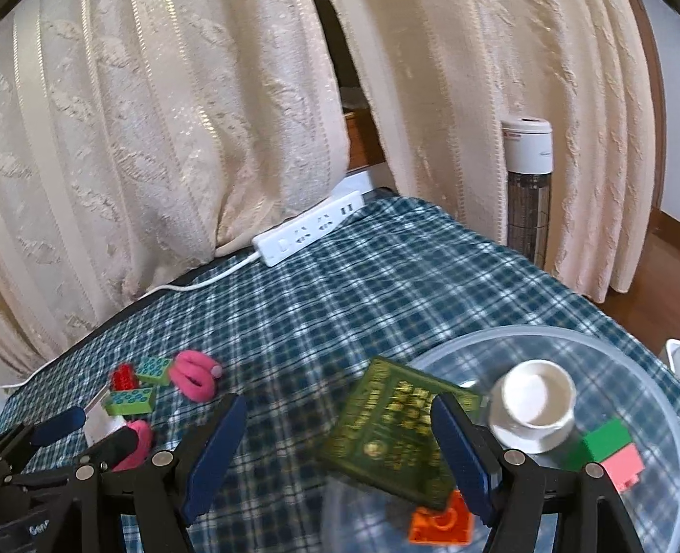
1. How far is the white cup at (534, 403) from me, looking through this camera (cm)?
14.7 cm.
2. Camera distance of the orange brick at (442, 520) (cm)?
10.8 cm.
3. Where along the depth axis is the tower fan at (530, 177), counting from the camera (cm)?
45.6 cm.
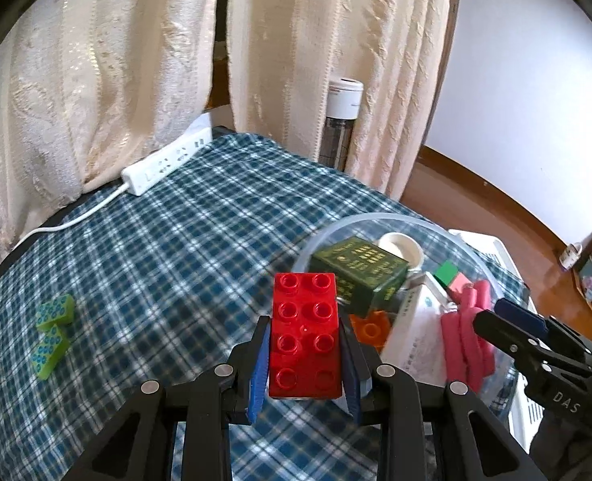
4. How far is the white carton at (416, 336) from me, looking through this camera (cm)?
15.6 cm.
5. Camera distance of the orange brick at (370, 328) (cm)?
18.1 cm.
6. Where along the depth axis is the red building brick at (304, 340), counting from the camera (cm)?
10.4 cm.
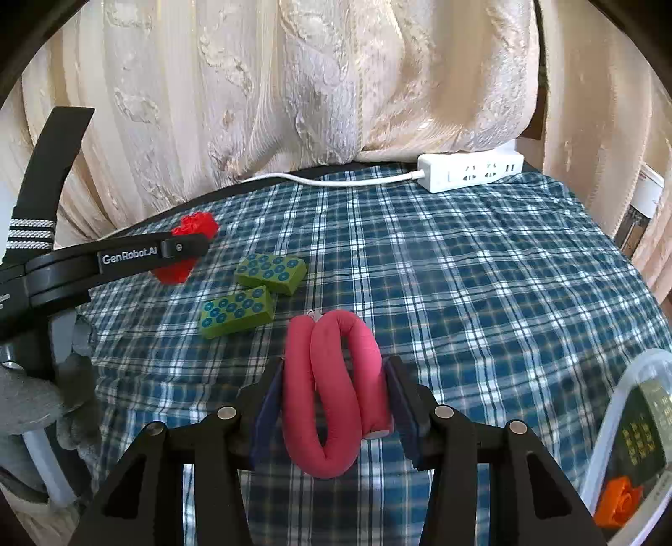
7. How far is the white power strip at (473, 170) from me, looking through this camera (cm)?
27.3 cm.
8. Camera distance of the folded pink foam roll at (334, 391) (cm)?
9.8 cm.
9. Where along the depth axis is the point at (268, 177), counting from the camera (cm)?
38.4 cm.
